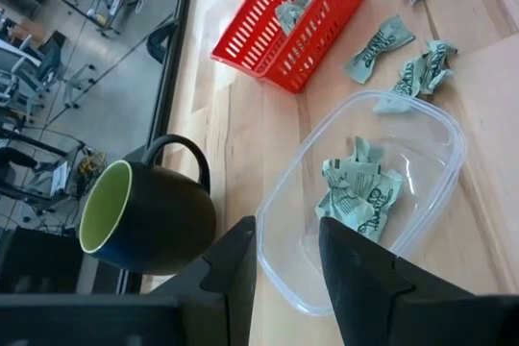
Input: If the camera were level and pointing due south, would the mug be toward the east or west?
Output: east
Input: In photo terms, if a rope tied to the mug is pulled rightwards, does the mug move away from the centre or toward the centre?
Output: toward the centre
